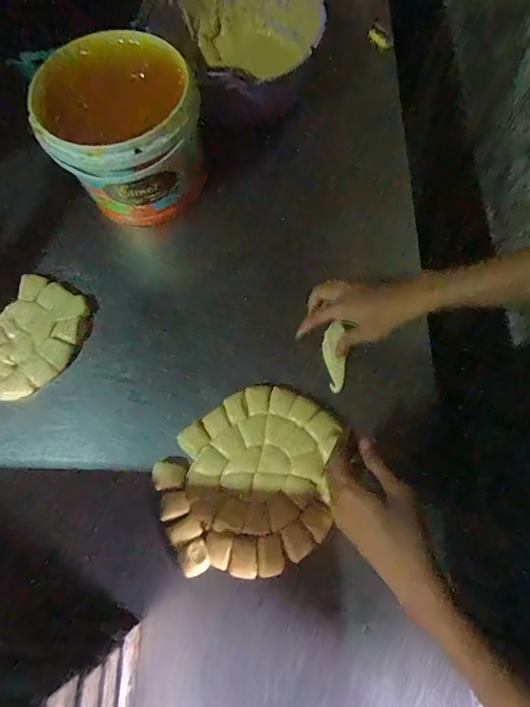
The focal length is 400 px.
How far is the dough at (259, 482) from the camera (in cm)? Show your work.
Edge pixels: (249, 386), (249, 580)
True size ~ 24.6 cm
Size in the image = 580 - 386 = 194 px
Depth = focal length * true size / size in the image = 400 * 24.6 / 194 = 50.7 cm
